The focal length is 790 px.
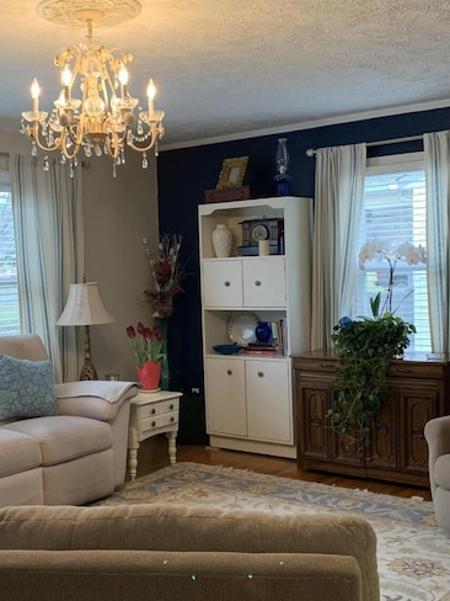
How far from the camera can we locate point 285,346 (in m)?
5.92

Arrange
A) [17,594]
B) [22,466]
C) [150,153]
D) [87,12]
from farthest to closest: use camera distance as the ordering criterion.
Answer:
[150,153] > [22,466] > [87,12] > [17,594]

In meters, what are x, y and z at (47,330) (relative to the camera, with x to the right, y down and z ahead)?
(-1.29, 0.22, 5.65)

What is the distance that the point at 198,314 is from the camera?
674cm

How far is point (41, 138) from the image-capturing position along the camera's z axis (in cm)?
544

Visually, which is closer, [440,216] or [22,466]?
[22,466]

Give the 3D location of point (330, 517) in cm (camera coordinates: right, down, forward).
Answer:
(20, 41, 149)

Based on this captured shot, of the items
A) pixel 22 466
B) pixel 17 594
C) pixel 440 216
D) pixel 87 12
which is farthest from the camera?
pixel 440 216

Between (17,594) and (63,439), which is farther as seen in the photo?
(63,439)

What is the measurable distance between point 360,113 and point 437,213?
3.01 feet

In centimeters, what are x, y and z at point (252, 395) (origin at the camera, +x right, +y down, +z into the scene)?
(21, 72, 598)

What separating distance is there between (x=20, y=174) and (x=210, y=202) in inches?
58.6

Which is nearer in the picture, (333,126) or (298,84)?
(298,84)

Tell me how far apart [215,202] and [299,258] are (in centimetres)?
79

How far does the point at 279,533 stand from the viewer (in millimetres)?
1438

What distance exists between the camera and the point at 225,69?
4.25m

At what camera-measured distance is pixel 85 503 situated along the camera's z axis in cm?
478

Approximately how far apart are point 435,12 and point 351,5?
1.34 feet

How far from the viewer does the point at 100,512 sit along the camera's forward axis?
153 centimetres

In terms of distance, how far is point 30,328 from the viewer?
18.3 ft

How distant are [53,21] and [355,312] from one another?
3390 millimetres

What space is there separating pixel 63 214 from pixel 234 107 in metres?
1.48

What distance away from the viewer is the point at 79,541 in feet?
4.81
